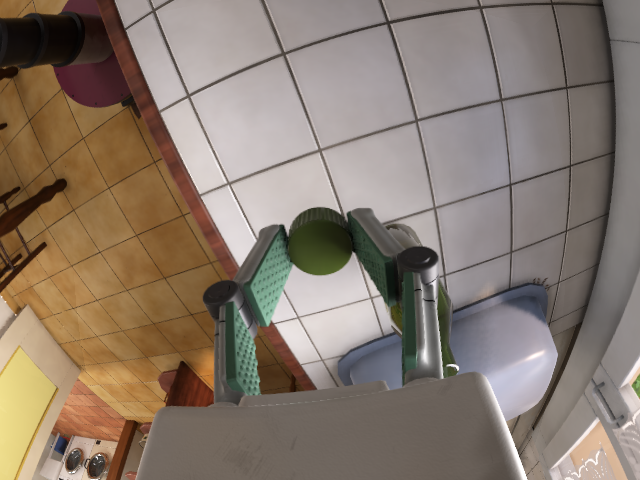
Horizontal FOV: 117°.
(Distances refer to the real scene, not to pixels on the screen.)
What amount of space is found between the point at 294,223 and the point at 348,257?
33mm

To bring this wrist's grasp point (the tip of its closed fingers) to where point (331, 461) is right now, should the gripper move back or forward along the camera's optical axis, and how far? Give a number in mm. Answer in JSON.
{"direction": "back", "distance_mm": 113}

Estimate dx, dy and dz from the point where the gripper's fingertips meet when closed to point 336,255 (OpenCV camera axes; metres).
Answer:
(0.008, 0.005, 0.001)

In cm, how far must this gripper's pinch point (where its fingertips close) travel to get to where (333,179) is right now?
19.3

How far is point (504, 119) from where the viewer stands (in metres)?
0.300

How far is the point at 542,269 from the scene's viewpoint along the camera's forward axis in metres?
0.412

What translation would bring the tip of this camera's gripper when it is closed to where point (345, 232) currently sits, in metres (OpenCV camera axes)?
(0.012, -0.007, -0.006)

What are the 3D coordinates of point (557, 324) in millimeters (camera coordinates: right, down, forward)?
(474, 169, 487)

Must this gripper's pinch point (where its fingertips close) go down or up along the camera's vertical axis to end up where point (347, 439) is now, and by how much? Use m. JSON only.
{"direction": "down", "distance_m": 0.033}

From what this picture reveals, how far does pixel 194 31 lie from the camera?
249mm

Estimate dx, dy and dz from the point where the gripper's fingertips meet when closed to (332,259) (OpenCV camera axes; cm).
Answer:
(0.6, 0.7, 0.2)

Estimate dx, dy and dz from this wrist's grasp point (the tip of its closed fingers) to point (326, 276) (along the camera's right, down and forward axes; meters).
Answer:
(0.008, 0.044, 0.246)

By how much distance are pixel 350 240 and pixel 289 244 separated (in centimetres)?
3.0

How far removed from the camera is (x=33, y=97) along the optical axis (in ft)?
3.102

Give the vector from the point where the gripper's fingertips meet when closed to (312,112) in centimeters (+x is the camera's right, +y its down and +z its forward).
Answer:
(-0.8, -13.2, 14.1)

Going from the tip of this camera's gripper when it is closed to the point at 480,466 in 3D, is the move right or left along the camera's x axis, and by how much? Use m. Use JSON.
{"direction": "right", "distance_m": 0.027}

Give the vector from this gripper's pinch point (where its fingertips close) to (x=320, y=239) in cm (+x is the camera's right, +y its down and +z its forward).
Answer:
(0.0, -0.4, -0.4)

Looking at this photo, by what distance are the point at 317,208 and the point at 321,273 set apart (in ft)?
0.112

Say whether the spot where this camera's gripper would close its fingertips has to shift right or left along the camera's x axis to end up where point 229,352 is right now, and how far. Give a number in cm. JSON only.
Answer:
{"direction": "left", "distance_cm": 2.8}

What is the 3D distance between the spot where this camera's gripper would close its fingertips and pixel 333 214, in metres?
0.018
